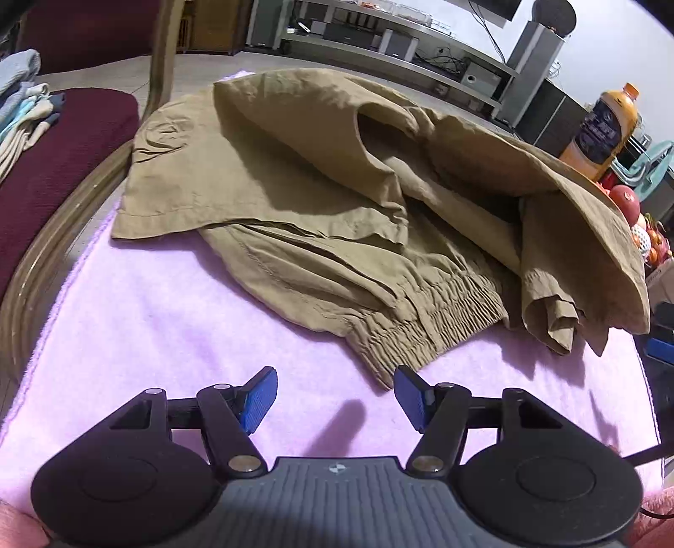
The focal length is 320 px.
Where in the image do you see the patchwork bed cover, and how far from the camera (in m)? not in the image
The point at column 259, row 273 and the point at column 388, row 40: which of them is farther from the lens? the point at column 388, row 40
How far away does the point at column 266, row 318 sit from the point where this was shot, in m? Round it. 0.20 meters
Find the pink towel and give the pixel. column 168, row 337
